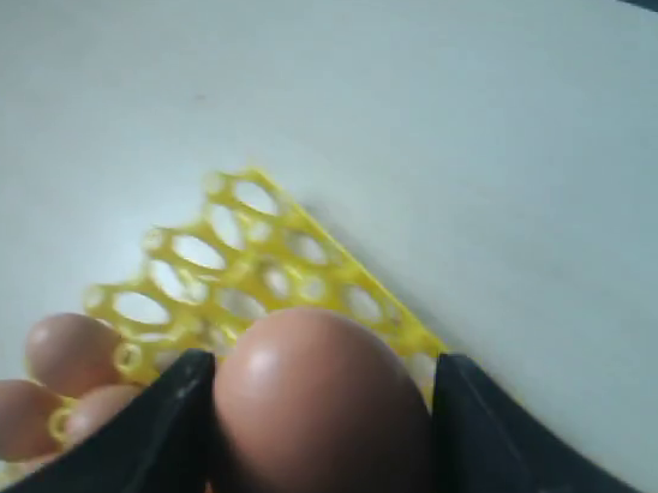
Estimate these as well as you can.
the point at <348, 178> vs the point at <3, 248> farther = point at <3, 248>
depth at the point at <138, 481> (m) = 0.073
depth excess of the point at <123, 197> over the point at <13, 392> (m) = 0.119
